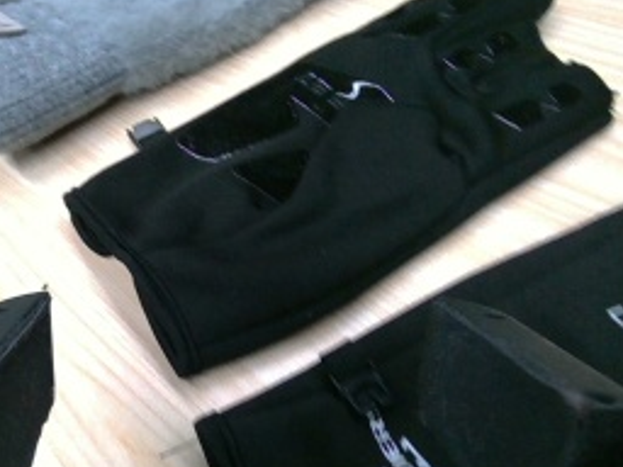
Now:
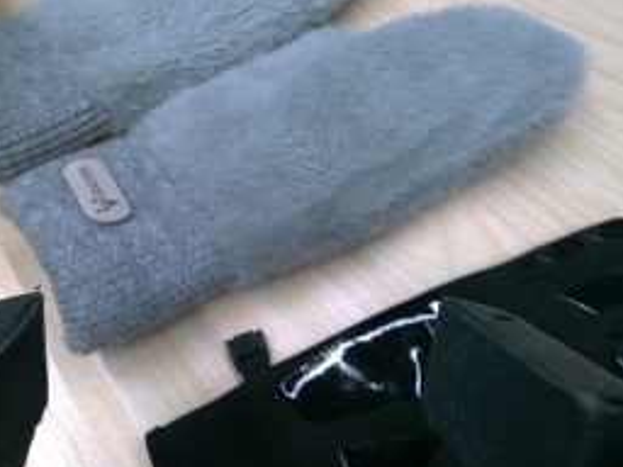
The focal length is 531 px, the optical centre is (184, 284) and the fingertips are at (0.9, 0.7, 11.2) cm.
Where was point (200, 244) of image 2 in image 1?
[89, 43]
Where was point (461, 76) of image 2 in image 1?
out of view
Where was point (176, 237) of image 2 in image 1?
[67, 38]
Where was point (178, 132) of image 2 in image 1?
out of view
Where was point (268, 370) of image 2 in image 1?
[163, 134]
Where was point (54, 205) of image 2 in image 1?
out of view
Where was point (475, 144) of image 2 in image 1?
out of view
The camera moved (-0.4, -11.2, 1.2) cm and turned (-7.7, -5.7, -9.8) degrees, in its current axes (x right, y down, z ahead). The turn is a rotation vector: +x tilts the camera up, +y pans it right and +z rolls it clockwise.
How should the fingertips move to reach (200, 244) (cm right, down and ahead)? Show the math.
Match in image 1: (89, 43)
Lens distortion: small
With the camera's turn undone = (89, 43) rotated by (7.7, 5.7, 9.8) degrees = (189, -55)
Shift in y = -55 - 244 = -299 px
Pixels from centre = -55 - 284 = -339 px
Depth = (focal length * move down - pixels from centre * move ahead) / shift = (531 * (-11.2) - (-339) * 1.2) / (-299) = (-5947.2 - (-406.8)) / (-299) = -5540.4 / (-299) = 18.5 cm
Right of the camera = (x - centre x) * depth / focal length = (200 - 184) * 18.5 / 531 = 0.6 cm
Down from the camera = (y - centre y) * depth / focal length = (244 - 284) * 18.5 / 531 = -1.4 cm
From the fingertips = (right, down, depth) - fingertips = (0.6, -1.4, 18.5) - (0.9, 0.7, 11.2) = (-0.3, -2.1, 7.3) cm
Between the fingers? no
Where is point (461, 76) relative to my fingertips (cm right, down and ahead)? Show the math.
Match in image 1: out of view, so can't triangulate
Depth by eye: about 19.8 cm
Right of the camera = (x - centre x) * depth / focal length = (461 - 184) * 19.8 / 531 = 10.3 cm
Down from the camera = (y - centre y) * depth / focal length = (76 - 284) * 19.8 / 531 = -7.8 cm
From the fingertips = (right, down, depth) - fingertips = (10.3, -7.8, 19.8) - (0.9, 0.7, 11.2) = (9.4, -8.5, 8.6) cm
Between the fingers? no
